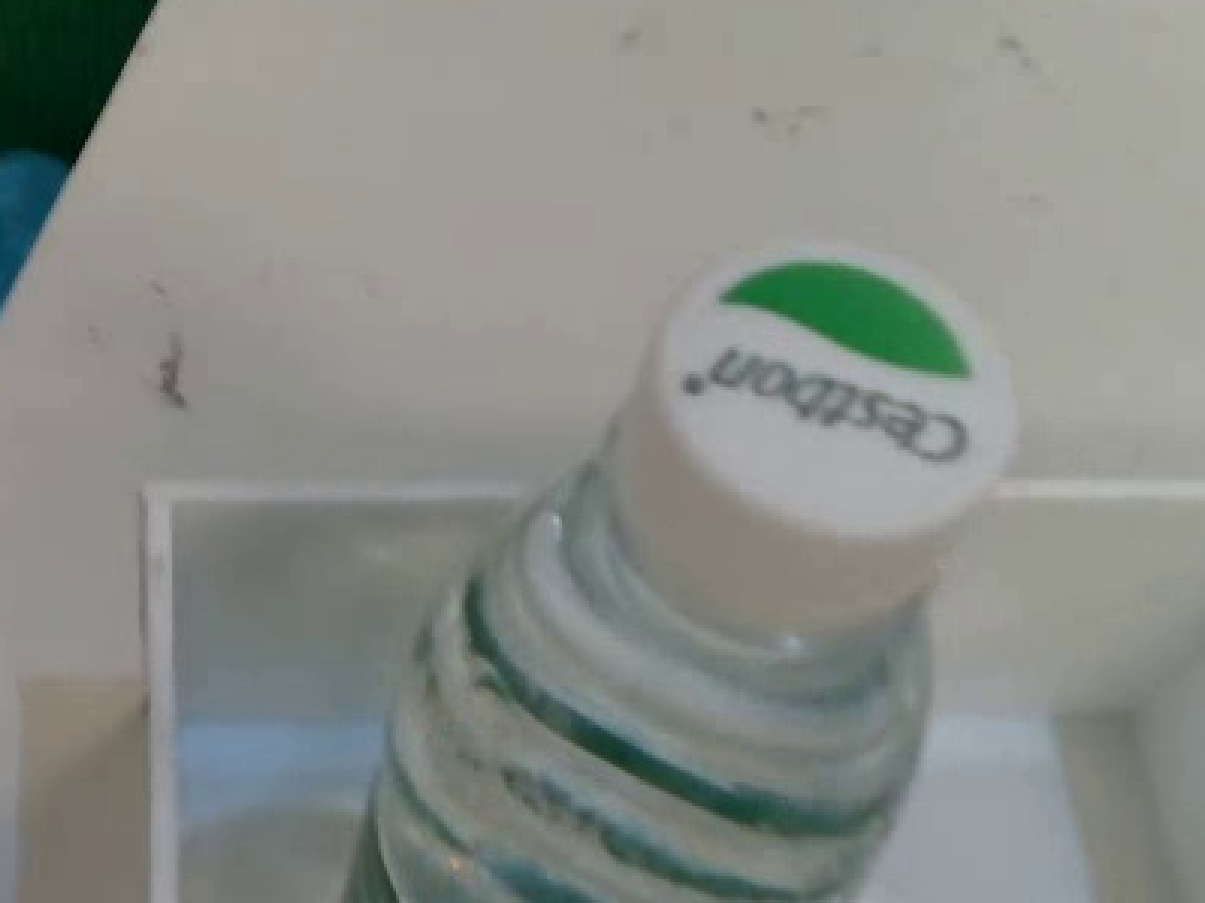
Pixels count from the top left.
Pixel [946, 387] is 19.1 cm above the table.
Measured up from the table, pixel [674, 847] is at 13.6 cm.
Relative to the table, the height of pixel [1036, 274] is 0.0 cm.
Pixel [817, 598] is 17.7 cm above the table.
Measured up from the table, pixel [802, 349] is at 19.2 cm.
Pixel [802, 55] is 0.0 cm above the table.
